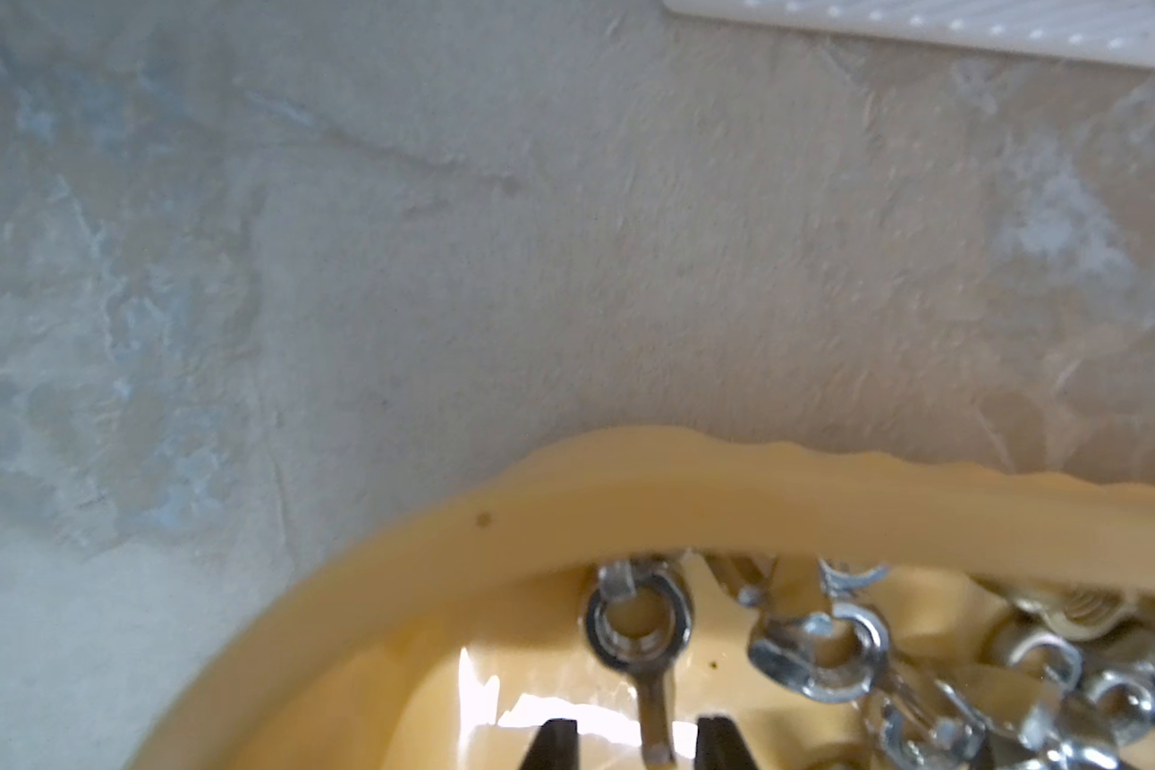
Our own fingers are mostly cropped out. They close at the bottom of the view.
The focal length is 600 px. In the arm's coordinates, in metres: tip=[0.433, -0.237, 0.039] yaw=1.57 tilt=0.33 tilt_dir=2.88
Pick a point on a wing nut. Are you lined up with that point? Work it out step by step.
Wing nut: at (638, 631)
Going straight down, the gripper lands at: (638, 700)
Offset right in the image: about 0.000 m
Offset up in the image: about 0.011 m
Image right, in the arm's axes = (cos(yaw), sin(yaw)) = (cos(1.57), sin(1.57)) = (0.001, 1.000)
Image up, in the arm's axes = (-sin(yaw), cos(yaw)) = (-1.000, 0.001)
Move = offset right * image right + offset up * image up = 0.000 * (0.001, 1.000) + 0.011 * (-1.000, 0.001) = (-0.011, 0.000) m
Target = tip + move = (0.433, -0.237) + (-0.011, 0.000) = (0.422, -0.237) m
Distance to move = sqrt((-0.011)^2 + 0.000^2) = 0.011 m
Lined up (within 0.02 m)? 0.011 < 0.02, so yes
